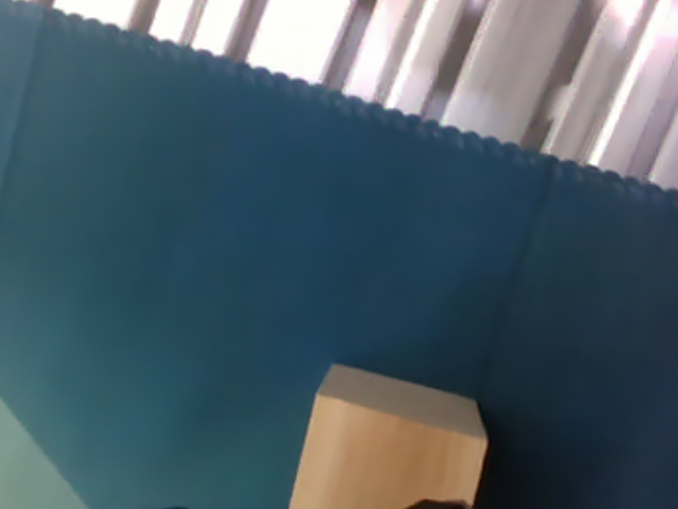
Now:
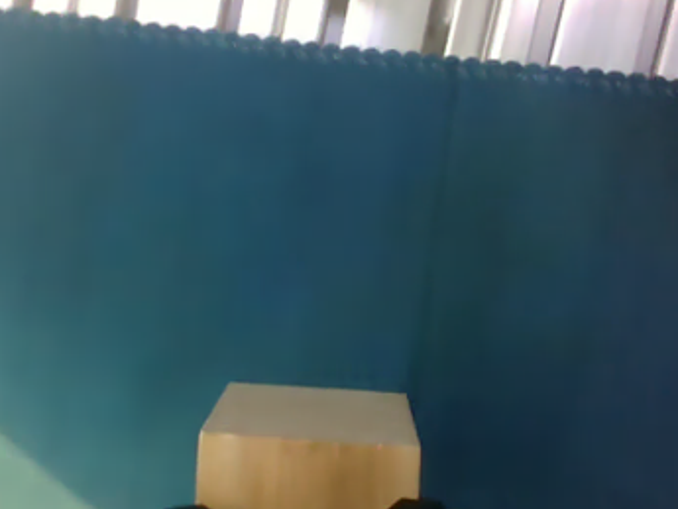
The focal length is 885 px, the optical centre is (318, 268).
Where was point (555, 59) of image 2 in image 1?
[654, 175]
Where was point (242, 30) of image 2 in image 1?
[347, 91]
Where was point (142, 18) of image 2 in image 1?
[252, 62]
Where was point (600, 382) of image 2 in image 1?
[641, 506]
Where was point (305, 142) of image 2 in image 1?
[388, 211]
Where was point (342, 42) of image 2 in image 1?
[443, 120]
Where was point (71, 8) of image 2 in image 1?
[185, 41]
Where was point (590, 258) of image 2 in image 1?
[654, 380]
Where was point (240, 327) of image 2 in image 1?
[289, 380]
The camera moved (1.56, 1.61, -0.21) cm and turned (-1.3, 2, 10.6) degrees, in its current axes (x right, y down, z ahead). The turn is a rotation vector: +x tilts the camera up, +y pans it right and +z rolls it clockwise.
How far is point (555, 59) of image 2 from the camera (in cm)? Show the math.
Same point in image 1: (654, 175)
Lens distortion: small
Without the rotation = (654, 175) rotated by (1.3, -2, -10.6) degrees = (596, 99)
Parallax in x = 596 - 555 = 41 px
Pixels from centre = 596 - 318 = 278 px
Depth = (focal length * move right - pixels from centre * move ahead) / parallax = (885 * 1.56 - 278 * (-0.21)) / 41 = (1380.6 - (-58.38)) / 41 = 1438.98 / 41 = 35.1 cm
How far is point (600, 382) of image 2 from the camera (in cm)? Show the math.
Same point in image 1: (641, 506)
Lens distortion: small
Without the rotation = (641, 506) rotated by (1.3, -2, -10.6) degrees = (641, 422)
Parallax in x = 641 - 600 = 41 px
Pixels from centre = 641 - 318 = 323 px
Depth = (focal length * move right - pixels from centre * move ahead) / parallax = (885 * 1.56 - 323 * (-0.21)) / 41 = (1380.6 - (-67.83)) / 41 = 1448.43 / 41 = 35.3 cm
